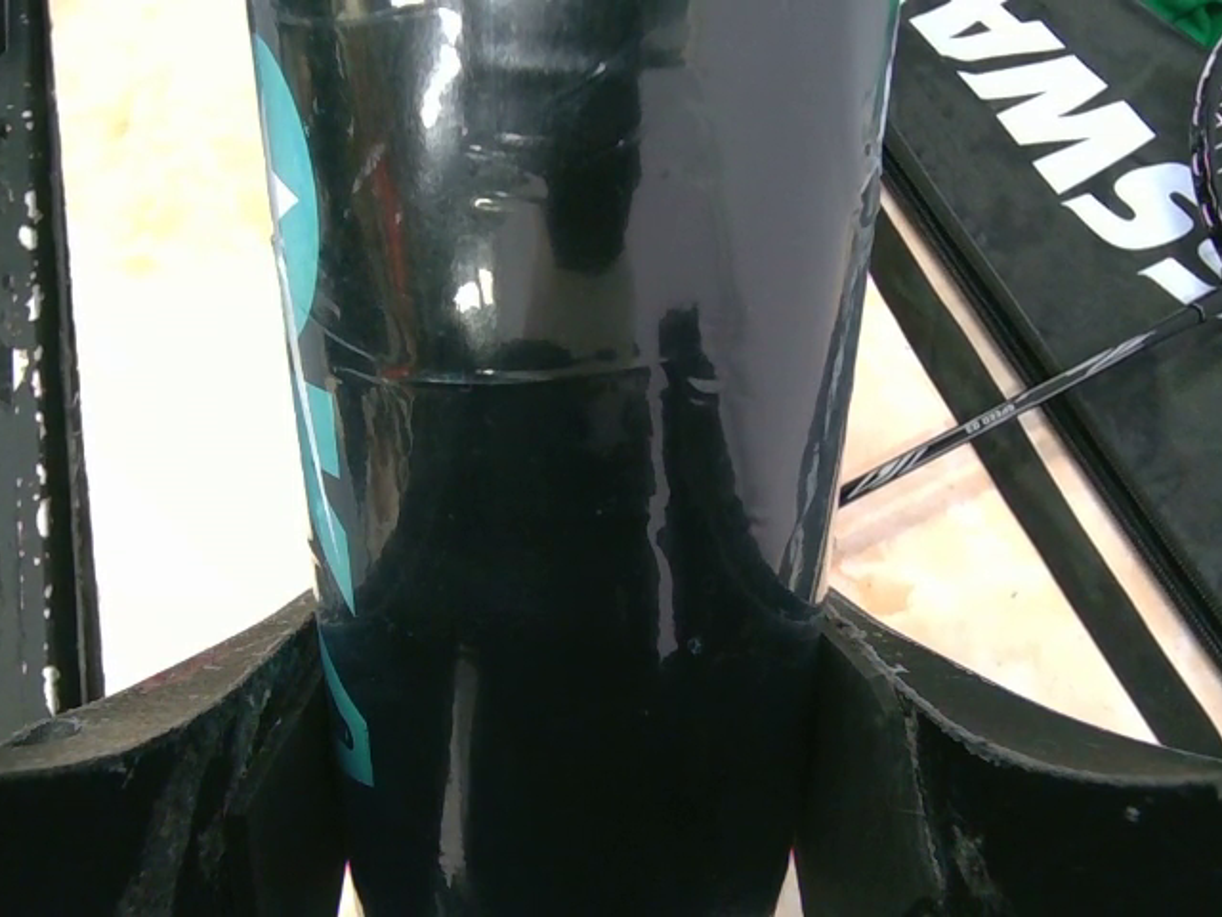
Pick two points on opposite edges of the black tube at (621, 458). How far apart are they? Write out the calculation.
Real size: about 5.5 cm
Edges: (304, 458), (839, 458)
Size in the image = 839 - 304 = 535 px
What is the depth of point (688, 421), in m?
0.07
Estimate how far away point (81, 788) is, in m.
0.06
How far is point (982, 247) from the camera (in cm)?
33.6
